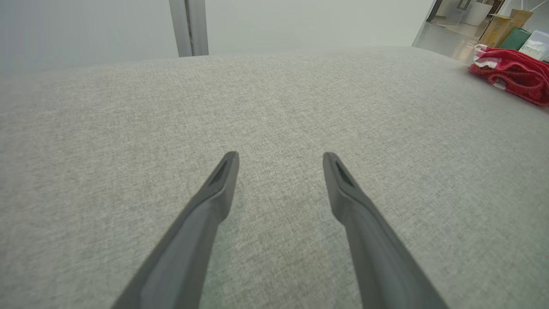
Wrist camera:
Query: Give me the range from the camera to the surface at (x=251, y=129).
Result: About 6.0 in.
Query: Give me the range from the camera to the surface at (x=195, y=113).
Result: About 6.3 in.
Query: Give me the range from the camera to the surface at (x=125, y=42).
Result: About 17.6 in.
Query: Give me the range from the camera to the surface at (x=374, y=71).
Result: About 11.1 in.
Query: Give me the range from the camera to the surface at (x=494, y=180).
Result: About 5.9 in.
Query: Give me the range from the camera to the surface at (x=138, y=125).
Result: About 5.6 in.
